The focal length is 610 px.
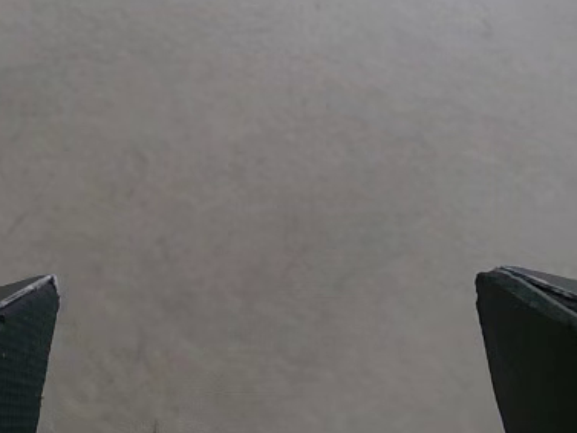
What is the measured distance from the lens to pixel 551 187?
0.196 metres

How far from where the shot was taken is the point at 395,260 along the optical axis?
0.565 ft

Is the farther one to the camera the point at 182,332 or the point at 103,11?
the point at 103,11

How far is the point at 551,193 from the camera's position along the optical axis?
195 millimetres

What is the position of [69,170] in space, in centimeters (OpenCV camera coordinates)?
(-6.2, -1.3, 16.7)

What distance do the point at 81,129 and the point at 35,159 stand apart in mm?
17

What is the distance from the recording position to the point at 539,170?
199 mm

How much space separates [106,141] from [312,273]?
0.235ft

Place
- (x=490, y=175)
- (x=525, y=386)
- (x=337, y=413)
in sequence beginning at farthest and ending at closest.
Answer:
1. (x=490, y=175)
2. (x=337, y=413)
3. (x=525, y=386)

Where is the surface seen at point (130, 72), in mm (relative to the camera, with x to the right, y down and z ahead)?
(-50, -46, 189)

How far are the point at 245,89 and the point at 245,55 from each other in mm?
15

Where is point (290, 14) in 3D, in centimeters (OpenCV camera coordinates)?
(0.0, -7.2, 21.7)

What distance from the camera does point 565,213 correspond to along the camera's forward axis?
0.192 meters

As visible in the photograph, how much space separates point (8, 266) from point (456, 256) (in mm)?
123

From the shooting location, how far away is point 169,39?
7.87 inches

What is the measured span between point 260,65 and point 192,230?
0.067m

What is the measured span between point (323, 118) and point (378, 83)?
0.087ft

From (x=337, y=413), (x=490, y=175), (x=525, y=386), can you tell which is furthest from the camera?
(x=490, y=175)

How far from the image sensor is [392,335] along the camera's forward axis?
159mm

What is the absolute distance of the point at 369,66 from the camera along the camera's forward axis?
0.211m

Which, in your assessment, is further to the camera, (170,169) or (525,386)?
(170,169)

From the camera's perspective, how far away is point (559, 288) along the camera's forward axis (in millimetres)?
85

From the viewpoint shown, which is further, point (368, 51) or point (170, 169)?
point (368, 51)
